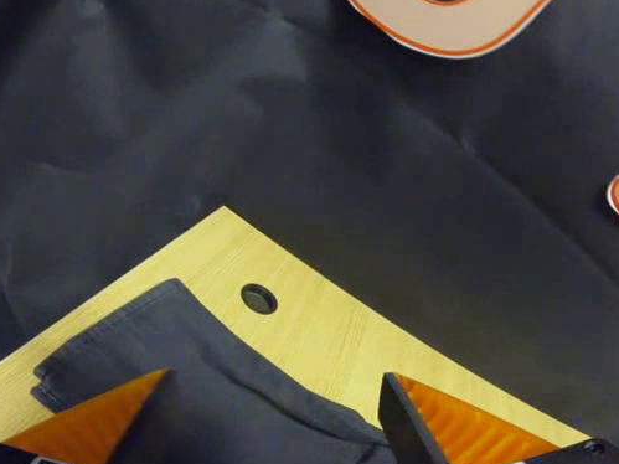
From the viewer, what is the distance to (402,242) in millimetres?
567

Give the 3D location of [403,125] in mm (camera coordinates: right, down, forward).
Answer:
(119, -148, 469)

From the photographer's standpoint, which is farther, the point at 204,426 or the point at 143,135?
the point at 143,135

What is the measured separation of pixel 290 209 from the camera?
0.615m

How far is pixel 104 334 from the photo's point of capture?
0.359 meters

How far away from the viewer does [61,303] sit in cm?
67.6

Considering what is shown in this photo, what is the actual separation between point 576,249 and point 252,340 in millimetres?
449

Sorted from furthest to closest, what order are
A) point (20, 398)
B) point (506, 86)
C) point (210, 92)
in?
point (210, 92), point (506, 86), point (20, 398)

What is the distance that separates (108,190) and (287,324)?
0.407m

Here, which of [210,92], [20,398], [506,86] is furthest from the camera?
[210,92]

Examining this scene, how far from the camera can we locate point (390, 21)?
387mm

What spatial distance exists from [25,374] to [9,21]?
0.489m

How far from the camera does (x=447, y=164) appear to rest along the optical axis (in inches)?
18.68

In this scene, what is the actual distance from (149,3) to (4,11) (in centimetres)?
20.8

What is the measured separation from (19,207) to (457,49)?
2.384ft

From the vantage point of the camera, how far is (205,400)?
0.360m

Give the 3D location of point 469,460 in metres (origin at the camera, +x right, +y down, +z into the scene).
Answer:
(0.044, 0.071, 0.085)

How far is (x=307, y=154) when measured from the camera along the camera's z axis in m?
0.549

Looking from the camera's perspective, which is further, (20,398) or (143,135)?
(143,135)

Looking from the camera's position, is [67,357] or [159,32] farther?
[159,32]

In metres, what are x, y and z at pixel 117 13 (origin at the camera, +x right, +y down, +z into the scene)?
(-0.269, -0.352, 0.435)

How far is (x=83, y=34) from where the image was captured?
1.456 feet

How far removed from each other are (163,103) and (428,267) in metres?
0.490
